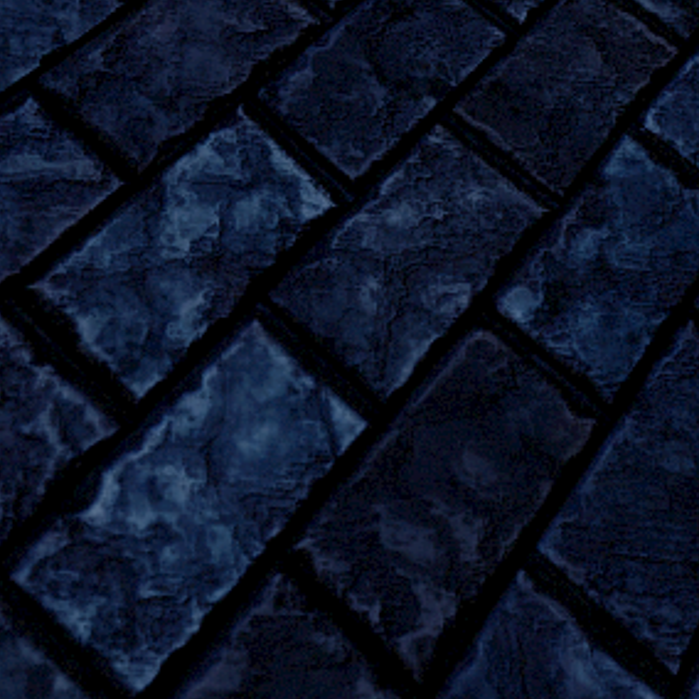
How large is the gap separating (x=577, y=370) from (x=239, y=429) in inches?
15.7

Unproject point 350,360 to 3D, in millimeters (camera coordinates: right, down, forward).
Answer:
(-5, 8, 877)

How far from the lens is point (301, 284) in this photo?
2.90ft

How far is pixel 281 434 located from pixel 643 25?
2.69ft

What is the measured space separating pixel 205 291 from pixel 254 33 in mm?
366

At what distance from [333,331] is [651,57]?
0.65 meters

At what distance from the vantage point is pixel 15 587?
0.71 metres

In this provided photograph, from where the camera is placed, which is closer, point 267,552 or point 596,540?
point 267,552

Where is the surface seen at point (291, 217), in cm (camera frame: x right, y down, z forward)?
(-7, -16, 91)

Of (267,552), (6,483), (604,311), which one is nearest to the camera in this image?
(6,483)

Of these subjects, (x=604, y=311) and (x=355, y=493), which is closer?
(x=355, y=493)

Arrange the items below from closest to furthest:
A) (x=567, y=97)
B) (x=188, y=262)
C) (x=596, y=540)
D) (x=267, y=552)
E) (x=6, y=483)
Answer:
(x=6, y=483) → (x=267, y=552) → (x=188, y=262) → (x=596, y=540) → (x=567, y=97)

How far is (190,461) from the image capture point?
2.59ft

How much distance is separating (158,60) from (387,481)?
559 millimetres

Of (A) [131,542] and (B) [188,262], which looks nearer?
(A) [131,542]

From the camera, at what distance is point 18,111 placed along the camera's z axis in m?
0.83

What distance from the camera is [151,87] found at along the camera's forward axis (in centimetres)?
90

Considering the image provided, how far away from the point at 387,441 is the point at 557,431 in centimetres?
20

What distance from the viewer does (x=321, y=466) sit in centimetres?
83

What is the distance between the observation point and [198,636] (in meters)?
0.75

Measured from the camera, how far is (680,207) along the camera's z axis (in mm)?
1088

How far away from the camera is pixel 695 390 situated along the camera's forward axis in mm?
1005

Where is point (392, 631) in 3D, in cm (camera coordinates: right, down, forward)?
(3, 26, 81)
